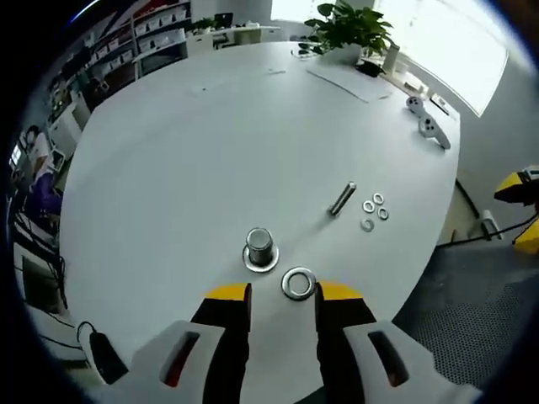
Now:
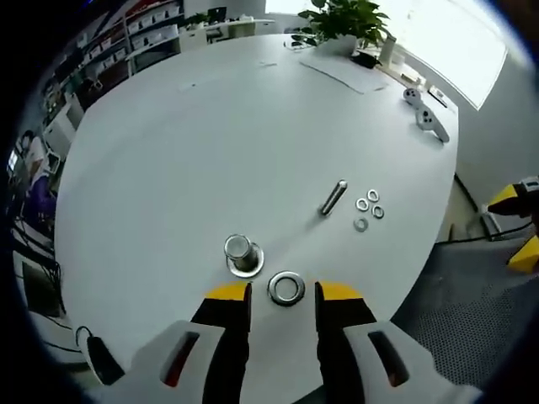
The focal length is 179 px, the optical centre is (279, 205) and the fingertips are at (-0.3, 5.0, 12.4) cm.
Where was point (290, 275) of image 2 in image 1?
[303, 271]
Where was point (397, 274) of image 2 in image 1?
[401, 274]
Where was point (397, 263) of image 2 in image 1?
[401, 264]
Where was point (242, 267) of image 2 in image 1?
[257, 261]
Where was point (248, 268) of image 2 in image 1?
[263, 263]
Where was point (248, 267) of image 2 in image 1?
[263, 262]
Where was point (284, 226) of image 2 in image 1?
[295, 225]
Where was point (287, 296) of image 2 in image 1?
[300, 291]
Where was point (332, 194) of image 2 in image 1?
[341, 196]
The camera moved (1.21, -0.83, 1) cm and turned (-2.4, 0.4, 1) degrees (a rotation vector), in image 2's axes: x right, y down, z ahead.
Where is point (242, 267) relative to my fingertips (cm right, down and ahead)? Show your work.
Match in image 1: (257, 261)
Lens distortion: too large to triangulate
Depth by eye ≈ 14.3 cm
Right of the camera ≈ -3.2 cm
Down from the camera ≈ 5.3 cm
Offset = (right, down, depth) − fingertips = (-3.2, 5.3, 14.3) − (-0.3, 5.0, 12.4) = (-2.9, 0.3, 1.9) cm
Would the fingertips close on that exact spot? no
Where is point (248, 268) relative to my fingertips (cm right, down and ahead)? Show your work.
Match in image 1: (263, 263)
Lens distortion: too large to triangulate
Depth by eye ≈ 15.1 cm
Right of the camera ≈ -2.8 cm
Down from the camera ≈ 5.7 cm
Offset = (right, down, depth) − fingertips = (-2.8, 5.7, 15.1) − (-0.3, 5.0, 12.4) = (-2.5, 0.7, 2.7) cm
Would the fingertips close on that exact spot? no
